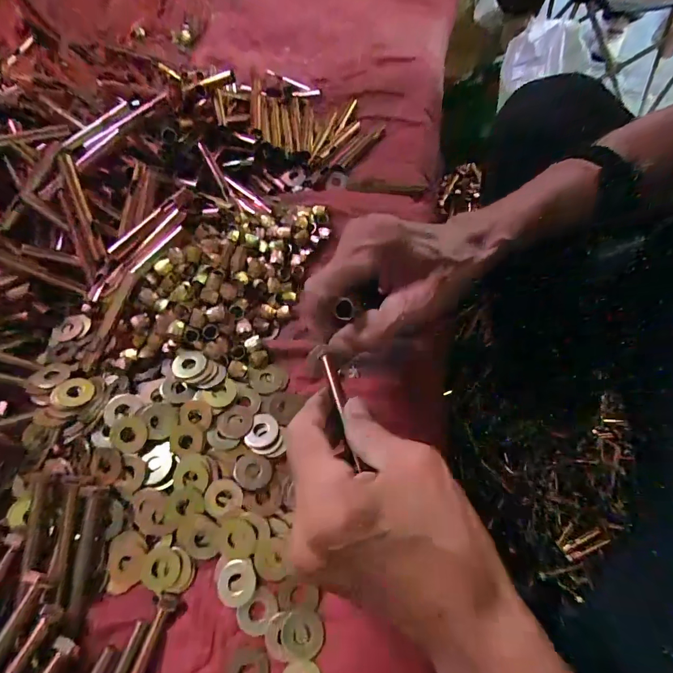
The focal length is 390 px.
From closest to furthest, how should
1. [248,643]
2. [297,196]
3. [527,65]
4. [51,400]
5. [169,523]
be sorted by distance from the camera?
[248,643] → [169,523] → [51,400] → [297,196] → [527,65]

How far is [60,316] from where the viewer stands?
325 mm

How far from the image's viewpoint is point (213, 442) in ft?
0.886

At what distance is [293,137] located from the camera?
1.341 feet

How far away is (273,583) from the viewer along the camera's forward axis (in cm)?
24.0

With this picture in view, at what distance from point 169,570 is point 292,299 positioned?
214 millimetres

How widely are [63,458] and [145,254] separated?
16.2cm

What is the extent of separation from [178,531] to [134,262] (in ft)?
0.678

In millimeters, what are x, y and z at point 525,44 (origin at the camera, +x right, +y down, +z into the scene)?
(343, -529, 698)

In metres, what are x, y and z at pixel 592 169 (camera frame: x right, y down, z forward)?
(0.184, -0.120, 0.277)

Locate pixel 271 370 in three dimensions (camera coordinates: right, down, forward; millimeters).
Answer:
(-52, 27, 305)

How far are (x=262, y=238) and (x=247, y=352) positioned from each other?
0.110 m

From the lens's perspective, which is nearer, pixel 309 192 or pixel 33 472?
pixel 33 472

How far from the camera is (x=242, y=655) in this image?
0.742 feet

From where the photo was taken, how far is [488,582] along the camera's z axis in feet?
0.512

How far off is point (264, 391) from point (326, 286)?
111 millimetres

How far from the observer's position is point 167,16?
54.9cm

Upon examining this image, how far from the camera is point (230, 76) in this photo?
372mm

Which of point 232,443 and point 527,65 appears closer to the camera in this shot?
point 232,443

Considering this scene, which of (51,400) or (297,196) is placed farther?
(297,196)

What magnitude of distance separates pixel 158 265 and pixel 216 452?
16.1cm

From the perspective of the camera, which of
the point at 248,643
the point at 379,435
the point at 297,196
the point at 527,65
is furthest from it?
the point at 527,65

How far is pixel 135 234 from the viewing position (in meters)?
0.319
